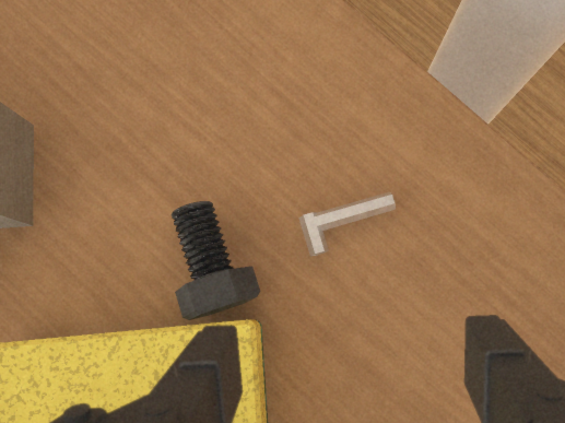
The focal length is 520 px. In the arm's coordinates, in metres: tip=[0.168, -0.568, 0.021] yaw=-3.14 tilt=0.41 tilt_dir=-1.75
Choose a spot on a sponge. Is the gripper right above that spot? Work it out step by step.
Sponge: at (125, 378)
Where the gripper would land: (333, 338)
Gap right in the picture ≈ -0.087 m
Gap up in the picture ≈ -0.011 m
Picture right, in the arm's axes = (cos(yaw), sin(yaw)) = (cos(-3.14), sin(-3.14)) = (-1.000, -0.002)
Picture up, in the arm's axes = (-sin(yaw), cos(yaw)) = (0.002, -1.000)
Move = gap right * picture right + gap up * picture up = -0.087 * (-1.000, -0.002) + (-0.011) * (0.002, -1.000) = (0.087, 0.011) m
Goal = tip + move = (0.168, -0.568) + (0.087, 0.011) = (0.255, -0.557) m
Distance to move = sqrt(0.087^2 + 0.011^2) = 0.088 m
Lined up (within 0.02 m)? 0.088 >= 0.02, so no
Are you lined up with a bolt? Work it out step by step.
Bolt: at (209, 265)
Where the gripper would land: (333, 338)
Gap right in the picture ≈ -0.055 m
Gap up in the picture ≈ 0.035 m
Picture right, in the arm's axes = (cos(yaw), sin(yaw)) = (cos(-3.14), sin(-3.14)) = (-1.000, -0.002)
Picture up, in the arm's axes = (-sin(yaw), cos(yaw)) = (0.002, -1.000)
Move = gap right * picture right + gap up * picture up = -0.055 * (-1.000, -0.002) + 0.035 * (0.002, -1.000) = (0.055, -0.035) m
Goal = tip + move = (0.168, -0.568) + (0.055, -0.035) = (0.223, -0.603) m
Distance to move = sqrt(0.055^2 + (-0.035)^2) = 0.065 m
Lined up (within 0.02 m)? 0.065 >= 0.02, so no
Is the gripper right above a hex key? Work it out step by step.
Hex key: at (341, 218)
Where the gripper would land: (333, 338)
Gap right in the picture ≈ 0.005 m
Gap up in the picture ≈ 0.057 m
Picture right, in the arm's axes = (cos(yaw), sin(yaw)) = (cos(-3.14), sin(-3.14)) = (-1.000, -0.002)
Picture up, in the arm's axes = (-sin(yaw), cos(yaw)) = (0.002, -1.000)
Move = gap right * picture right + gap up * picture up = 0.005 * (-1.000, -0.002) + 0.057 * (0.002, -1.000) = (-0.005, -0.057) m
Goal = tip + move = (0.168, -0.568) + (-0.005, -0.057) = (0.163, -0.625) m
Distance to move = sqrt((-0.005)^2 + (-0.057)^2) = 0.057 m
Lined up (within 0.02 m)? 0.057 >= 0.02, so no
